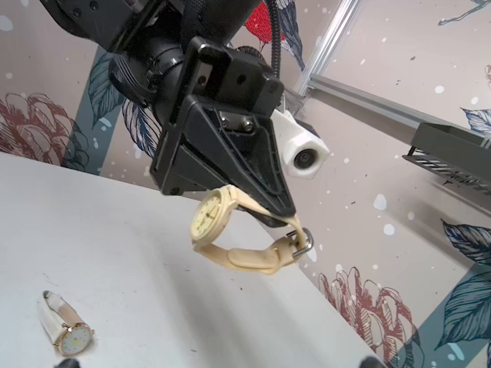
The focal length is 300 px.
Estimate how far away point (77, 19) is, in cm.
22.1
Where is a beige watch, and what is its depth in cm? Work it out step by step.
Position in the image: (223, 199)
Endpoints: (196, 210), (298, 259)
Size in the image = sqrt((298 - 196)^2 + (259 - 210)^2) = 113 px
Actual size ≈ 6.7 cm
Depth = focal length * actual size / size in the image = 300 * 6.7 / 113 = 17.8 cm
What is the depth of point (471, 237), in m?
0.556
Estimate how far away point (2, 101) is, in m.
0.586
